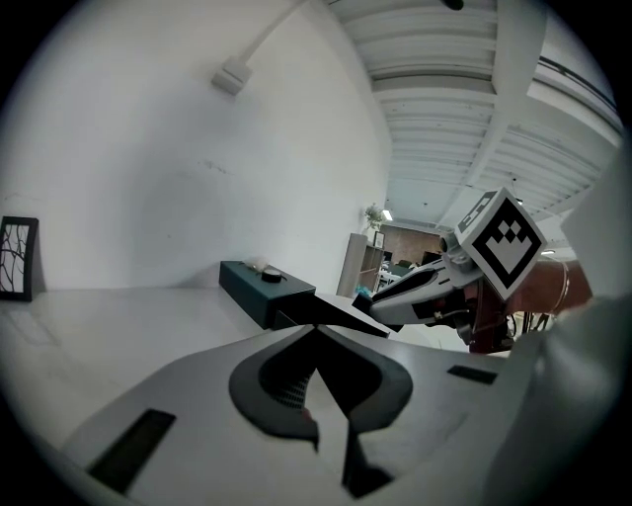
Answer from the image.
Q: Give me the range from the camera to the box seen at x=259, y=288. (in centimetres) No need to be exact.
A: 28 centimetres
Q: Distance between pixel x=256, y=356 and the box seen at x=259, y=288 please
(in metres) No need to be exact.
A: 0.24 metres
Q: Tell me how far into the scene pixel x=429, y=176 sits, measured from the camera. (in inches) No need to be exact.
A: 82 inches
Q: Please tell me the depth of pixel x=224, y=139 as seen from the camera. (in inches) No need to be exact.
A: 12 inches
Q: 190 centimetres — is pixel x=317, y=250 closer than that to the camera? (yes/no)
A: yes
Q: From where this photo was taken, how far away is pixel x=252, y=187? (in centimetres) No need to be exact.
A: 40 centimetres
